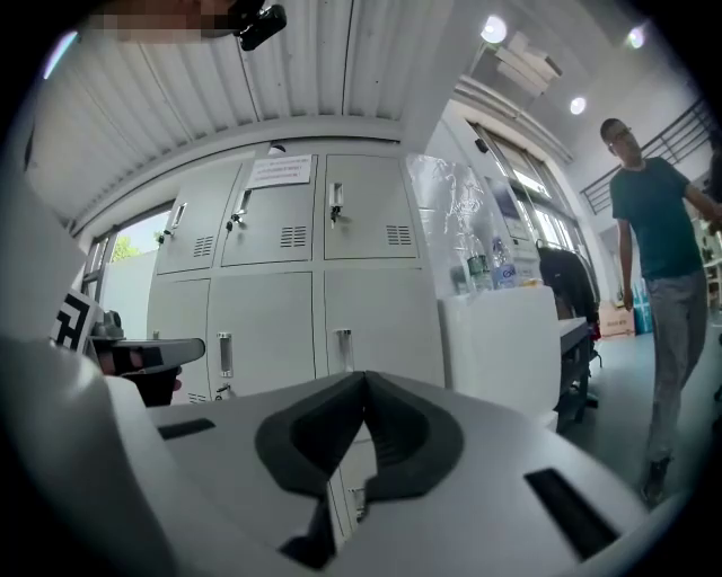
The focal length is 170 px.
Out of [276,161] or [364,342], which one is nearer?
[364,342]

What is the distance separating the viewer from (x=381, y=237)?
18.00 inches

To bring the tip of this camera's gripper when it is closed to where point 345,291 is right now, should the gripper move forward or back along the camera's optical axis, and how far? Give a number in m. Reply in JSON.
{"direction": "forward", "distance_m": 0.301}

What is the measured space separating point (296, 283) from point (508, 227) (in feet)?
5.296

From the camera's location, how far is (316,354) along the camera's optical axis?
36.7 cm

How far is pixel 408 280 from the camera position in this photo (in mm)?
436

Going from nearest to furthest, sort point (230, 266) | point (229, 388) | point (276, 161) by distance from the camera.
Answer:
point (229, 388)
point (230, 266)
point (276, 161)

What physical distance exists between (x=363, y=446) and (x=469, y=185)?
1.041 meters

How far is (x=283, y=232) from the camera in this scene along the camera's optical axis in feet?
1.392

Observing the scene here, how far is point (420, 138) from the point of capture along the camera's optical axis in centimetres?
109.5

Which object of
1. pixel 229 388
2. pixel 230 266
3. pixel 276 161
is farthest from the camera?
pixel 276 161

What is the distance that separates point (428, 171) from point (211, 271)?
864mm

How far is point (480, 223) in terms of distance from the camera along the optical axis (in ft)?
1.906

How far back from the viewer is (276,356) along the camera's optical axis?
0.352 m

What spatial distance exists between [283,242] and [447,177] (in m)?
0.721

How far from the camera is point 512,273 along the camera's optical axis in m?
0.459

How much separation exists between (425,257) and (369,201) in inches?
9.36

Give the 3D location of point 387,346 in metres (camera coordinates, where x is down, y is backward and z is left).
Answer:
(0.135, -0.388, -0.055)

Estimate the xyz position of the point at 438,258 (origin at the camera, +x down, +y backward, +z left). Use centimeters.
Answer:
(-9.7, -51.0, -23.5)

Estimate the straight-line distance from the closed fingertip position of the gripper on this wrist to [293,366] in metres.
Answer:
0.315

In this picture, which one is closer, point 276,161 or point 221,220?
point 221,220

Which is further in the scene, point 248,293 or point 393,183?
point 393,183

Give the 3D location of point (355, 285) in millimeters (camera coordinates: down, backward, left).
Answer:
(-9, -414, 20)

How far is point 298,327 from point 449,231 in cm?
56.7

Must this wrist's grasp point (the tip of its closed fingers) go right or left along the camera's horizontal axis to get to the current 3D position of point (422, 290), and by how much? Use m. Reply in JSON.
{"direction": "right", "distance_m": 0.160}

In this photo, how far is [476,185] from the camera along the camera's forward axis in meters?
0.651

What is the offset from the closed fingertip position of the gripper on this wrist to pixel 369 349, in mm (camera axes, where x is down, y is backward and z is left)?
(87, -274, -20)
